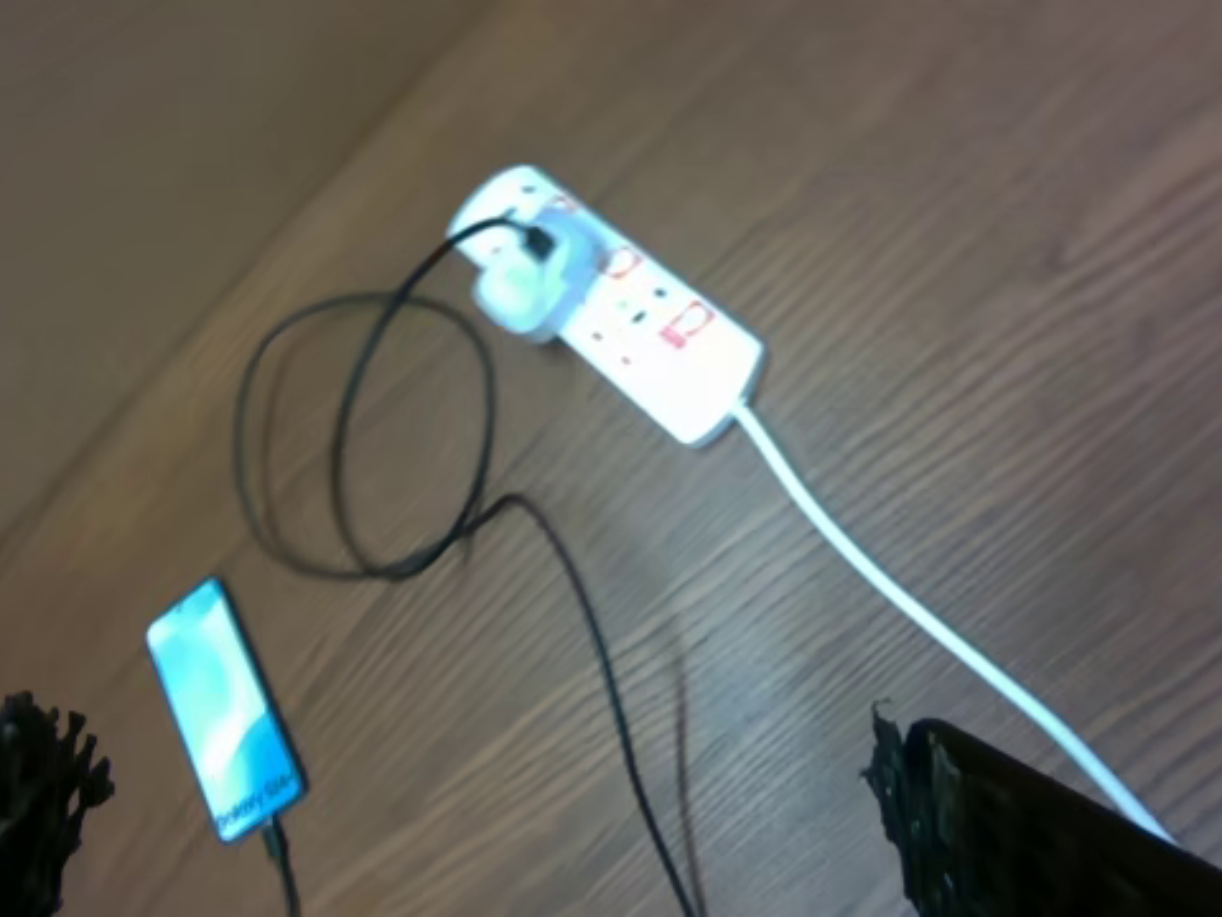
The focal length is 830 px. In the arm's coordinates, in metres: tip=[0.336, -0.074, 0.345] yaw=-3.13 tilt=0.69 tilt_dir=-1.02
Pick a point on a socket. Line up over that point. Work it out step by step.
Socket: at (647, 329)
Where the gripper would land: (775, 625)
Gap right in the picture ≈ -0.058 m
Gap up in the picture ≈ 0.156 m
Picture right, in the arm's axes = (cos(yaw), sin(yaw)) = (cos(-3.13), sin(-3.13)) = (-1.000, -0.012)
Picture up, in the arm's axes = (-sin(yaw), cos(yaw)) = (0.012, -1.000)
Move = gap right × picture right + gap up × picture up = -0.058 × (-1.000, -0.012) + 0.156 × (0.012, -1.000) = (0.060, -0.155) m
Target = tip + move = (0.336, -0.074) + (0.060, -0.155) = (0.396, -0.229) m
Length of the move = √(0.060² + (-0.155)²) = 0.166 m
Lined up before moving (within 0.02 m)? 0.166 ≥ 0.02, so no
